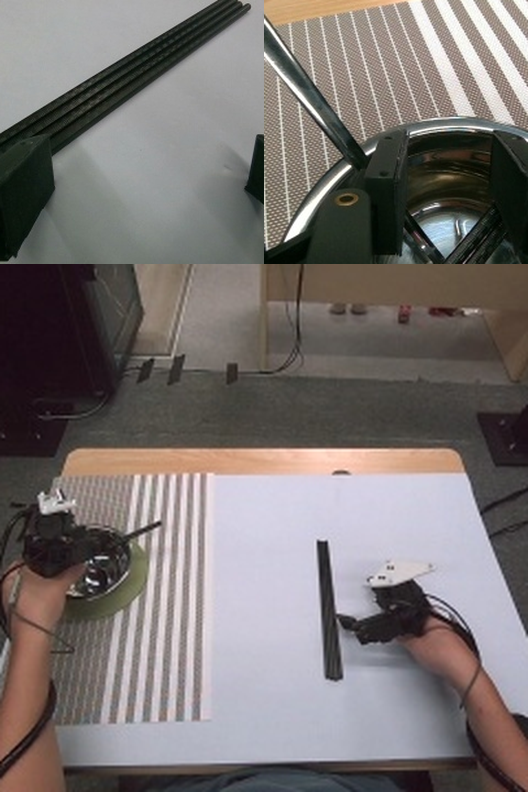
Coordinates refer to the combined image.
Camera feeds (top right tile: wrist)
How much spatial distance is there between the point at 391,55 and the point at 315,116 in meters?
0.121

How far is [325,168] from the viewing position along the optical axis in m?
0.178

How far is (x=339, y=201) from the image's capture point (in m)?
0.072

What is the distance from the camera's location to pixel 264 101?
20.8cm

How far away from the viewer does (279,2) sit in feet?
0.942

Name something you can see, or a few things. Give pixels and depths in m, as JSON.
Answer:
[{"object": "steel spoon handle", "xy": [293, 73], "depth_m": 0.112}]

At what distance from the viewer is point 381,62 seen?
8.59 inches

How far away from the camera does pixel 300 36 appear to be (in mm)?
239

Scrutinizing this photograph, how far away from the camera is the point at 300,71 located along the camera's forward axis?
114 mm

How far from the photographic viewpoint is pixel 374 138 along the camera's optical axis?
0.104 metres

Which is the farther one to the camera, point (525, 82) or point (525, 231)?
point (525, 82)

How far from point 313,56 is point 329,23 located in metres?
0.037

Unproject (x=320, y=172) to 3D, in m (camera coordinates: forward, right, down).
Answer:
(0.177, -0.045, 0.025)

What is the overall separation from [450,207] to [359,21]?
0.179 metres

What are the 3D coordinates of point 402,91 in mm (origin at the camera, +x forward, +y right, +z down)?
(203, 5, -29)

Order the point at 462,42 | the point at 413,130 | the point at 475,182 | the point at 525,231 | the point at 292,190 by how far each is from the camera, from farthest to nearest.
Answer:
1. the point at 462,42
2. the point at 292,190
3. the point at 475,182
4. the point at 413,130
5. the point at 525,231

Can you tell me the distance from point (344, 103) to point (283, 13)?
0.136 metres

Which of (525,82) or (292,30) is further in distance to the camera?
(292,30)
